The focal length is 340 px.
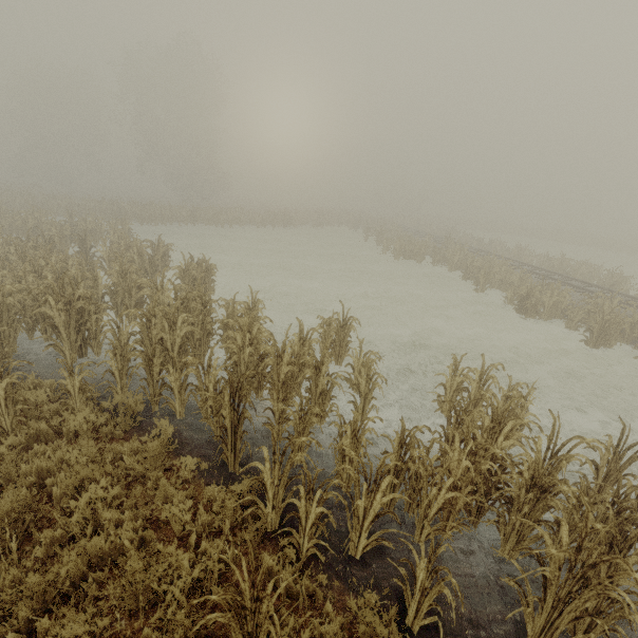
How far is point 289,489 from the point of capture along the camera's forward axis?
17.2 ft

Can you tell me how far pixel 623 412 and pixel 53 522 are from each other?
39.5ft

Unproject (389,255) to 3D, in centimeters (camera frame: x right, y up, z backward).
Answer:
(585, 534, -2831)

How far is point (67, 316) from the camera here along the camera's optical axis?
25.0 feet

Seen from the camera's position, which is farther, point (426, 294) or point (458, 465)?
point (426, 294)

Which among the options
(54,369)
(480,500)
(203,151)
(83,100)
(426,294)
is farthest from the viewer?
(83,100)

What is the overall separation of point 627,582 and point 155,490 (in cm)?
564

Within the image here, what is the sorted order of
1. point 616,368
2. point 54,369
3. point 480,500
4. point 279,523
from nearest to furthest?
point 480,500 < point 279,523 < point 54,369 < point 616,368

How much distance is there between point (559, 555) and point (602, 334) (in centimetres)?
1170

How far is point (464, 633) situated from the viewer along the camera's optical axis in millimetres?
3716

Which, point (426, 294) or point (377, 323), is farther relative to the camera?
point (426, 294)

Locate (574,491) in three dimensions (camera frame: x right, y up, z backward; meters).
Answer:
(2.94, -1.99, -3.92)

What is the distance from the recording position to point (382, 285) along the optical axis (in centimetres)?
1879

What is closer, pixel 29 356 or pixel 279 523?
pixel 279 523

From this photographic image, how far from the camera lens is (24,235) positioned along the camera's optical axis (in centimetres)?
1797

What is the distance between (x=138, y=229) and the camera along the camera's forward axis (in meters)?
27.5

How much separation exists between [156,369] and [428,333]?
9573 millimetres

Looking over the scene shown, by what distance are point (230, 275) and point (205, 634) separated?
15512 millimetres

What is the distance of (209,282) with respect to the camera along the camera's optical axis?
12.6 meters

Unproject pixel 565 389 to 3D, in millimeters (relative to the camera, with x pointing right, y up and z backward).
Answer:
(6918, -1970, -9562)

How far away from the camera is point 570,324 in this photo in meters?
13.4

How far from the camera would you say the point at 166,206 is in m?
32.2
